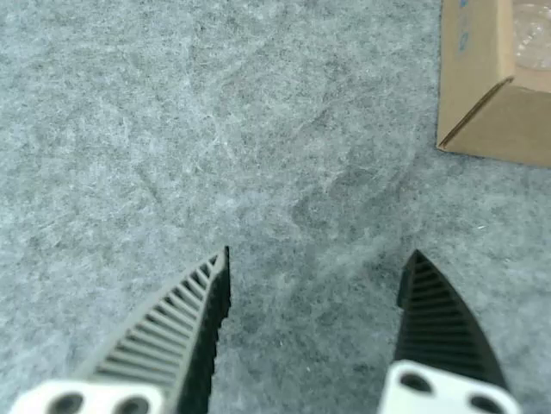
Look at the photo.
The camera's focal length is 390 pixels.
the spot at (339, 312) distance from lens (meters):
0.15
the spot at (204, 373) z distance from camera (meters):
0.10
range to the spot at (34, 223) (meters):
0.17
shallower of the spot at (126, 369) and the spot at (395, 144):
spot at (126, 369)
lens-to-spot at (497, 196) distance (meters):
0.16
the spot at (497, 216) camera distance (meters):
0.16
